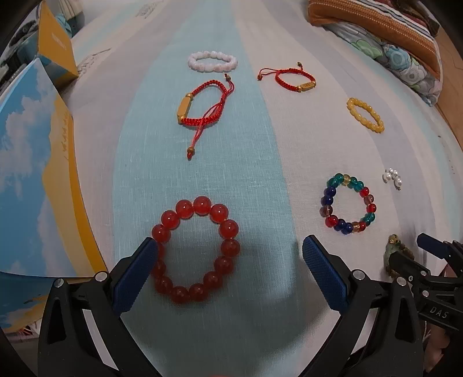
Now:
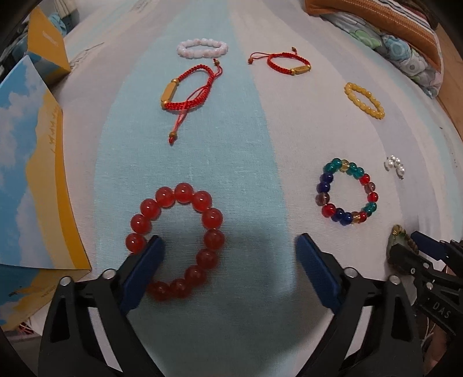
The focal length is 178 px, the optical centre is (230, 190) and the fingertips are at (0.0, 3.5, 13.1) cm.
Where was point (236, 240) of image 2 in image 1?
[249, 248]
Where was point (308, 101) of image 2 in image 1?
[313, 118]
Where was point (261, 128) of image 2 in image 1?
[271, 145]
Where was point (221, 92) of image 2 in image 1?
[234, 109]
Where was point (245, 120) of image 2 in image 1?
[256, 137]
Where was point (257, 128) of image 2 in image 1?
[267, 145]
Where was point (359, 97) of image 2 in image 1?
[361, 112]
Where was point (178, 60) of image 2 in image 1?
[189, 72]
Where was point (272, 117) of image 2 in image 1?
[280, 134]
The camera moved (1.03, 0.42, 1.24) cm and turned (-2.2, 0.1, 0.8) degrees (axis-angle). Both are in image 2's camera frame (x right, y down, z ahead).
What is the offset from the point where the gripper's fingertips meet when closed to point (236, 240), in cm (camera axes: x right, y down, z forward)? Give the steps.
Match in image 1: (249, 248)
Lens distortion: too large to triangulate
Depth by eye ≈ 11.1 cm
Right of the camera = (x − centre x) × depth ÷ focal length = (236 − 230) × 11.1 ÷ 178 = 0.4 cm
Down from the camera = (y − centre y) × depth ÷ focal length = (240 − 190) × 11.1 ÷ 178 = 3.1 cm
Offset = (right, down, depth) − fingertips = (0.4, 3.1, 11.1) − (0.0, 3.5, 13.1) = (0.4, -0.4, -2.0) cm
Between the fingers? yes
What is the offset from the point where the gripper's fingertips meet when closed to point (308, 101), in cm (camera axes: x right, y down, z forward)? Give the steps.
Match in image 1: (313, 118)
Lens distortion: too large to triangulate
Depth by eye ≈ 15.4 cm
Right of the camera ≈ 8.0 cm
Down from the camera ≈ -9.1 cm
Offset = (right, down, depth) − fingertips = (8.0, -9.1, 15.4) − (0.0, 3.5, 13.1) = (8.0, -12.6, 2.3) cm
Between the fingers? no
